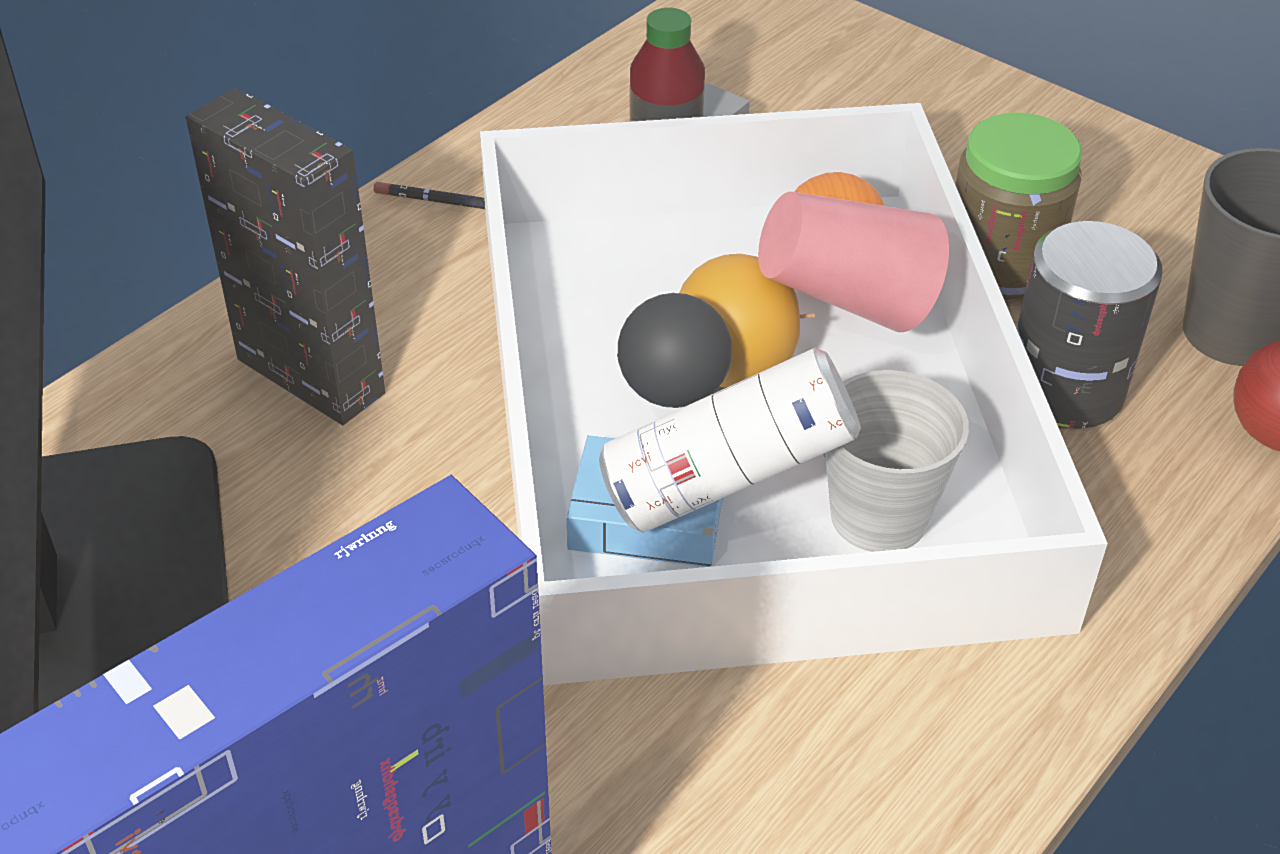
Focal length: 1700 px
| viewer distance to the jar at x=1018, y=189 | 1.059 m |
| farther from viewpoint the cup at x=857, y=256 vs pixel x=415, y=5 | pixel x=415, y=5 |
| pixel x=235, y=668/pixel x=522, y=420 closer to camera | pixel x=235, y=668 |
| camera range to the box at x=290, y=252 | 0.957 m |
